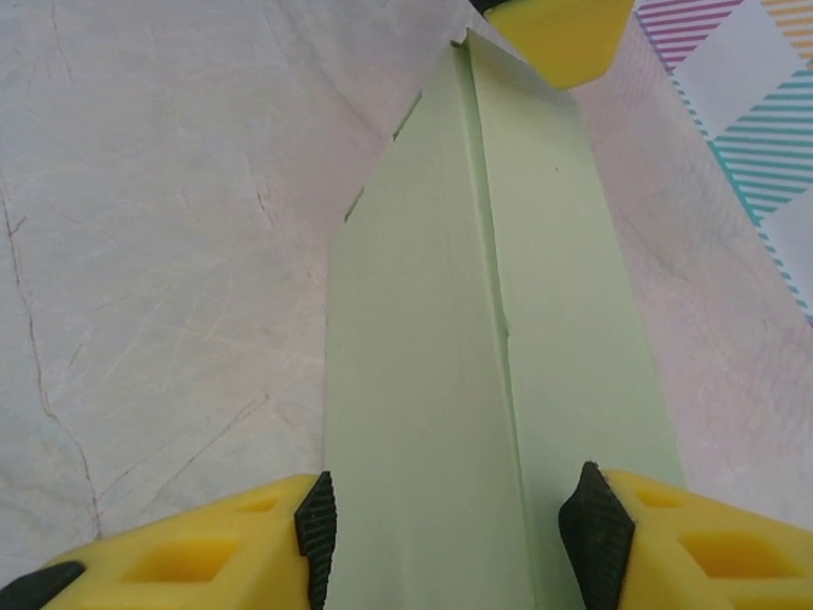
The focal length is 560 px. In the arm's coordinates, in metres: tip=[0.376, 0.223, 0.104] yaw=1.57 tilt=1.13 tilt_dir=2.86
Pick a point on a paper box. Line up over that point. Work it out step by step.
Paper box: pixel (428, 380)
Where the gripper would land: (292, 574)
Gap right in the image ≈ 0.006 m
Gap up in the image ≈ 0.033 m
Image right, in the arm's axes = (cos(yaw), sin(yaw)) = (cos(1.57), sin(1.57)) = (0.001, 1.000)
Image up, in the arm's axes = (-sin(yaw), cos(yaw)) = (-1.000, 0.001)
Move = gap right * image right + gap up * image up = 0.006 * (0.001, 1.000) + 0.033 * (-1.000, 0.001) = (-0.033, 0.006) m
Target = tip + move = (0.376, 0.223) + (-0.033, 0.006) = (0.343, 0.229) m
Distance to move = sqrt((-0.033)^2 + 0.006^2) = 0.034 m
Lined up to begin with (within 0.02 m)? 0.034 >= 0.02, so no
